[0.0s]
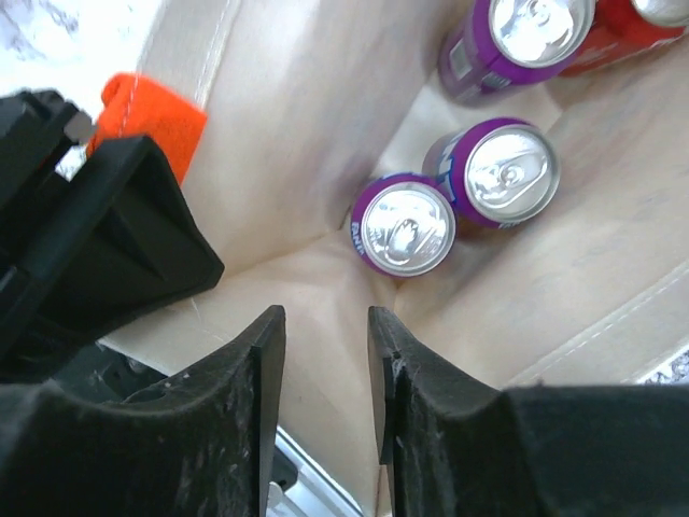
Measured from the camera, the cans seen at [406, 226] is 24.4 centimeters away.
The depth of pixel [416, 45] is 28.5 centimeters.
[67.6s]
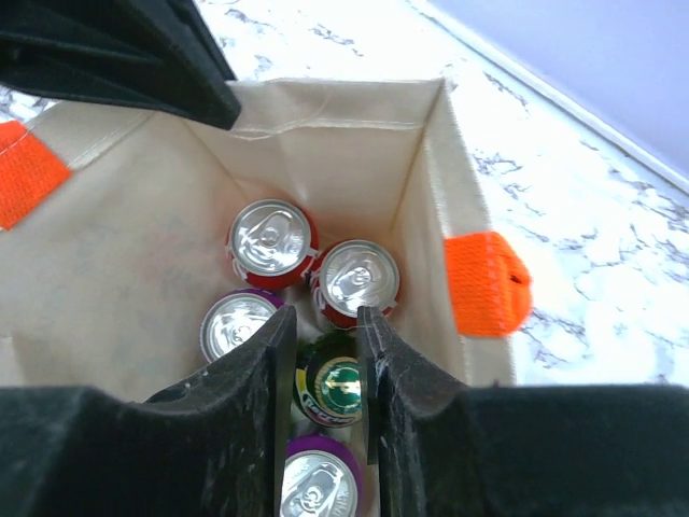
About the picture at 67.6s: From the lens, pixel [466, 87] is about 46.7 centimeters away.
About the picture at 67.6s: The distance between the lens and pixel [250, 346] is 10.4 centimeters.
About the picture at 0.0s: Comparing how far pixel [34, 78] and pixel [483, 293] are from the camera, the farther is pixel [34, 78].
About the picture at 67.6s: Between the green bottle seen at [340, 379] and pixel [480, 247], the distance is 9.1 centimeters.
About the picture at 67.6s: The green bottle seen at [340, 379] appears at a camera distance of 20.1 centimeters.
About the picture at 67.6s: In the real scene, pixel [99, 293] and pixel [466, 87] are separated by 41.2 centimeters, point to point.
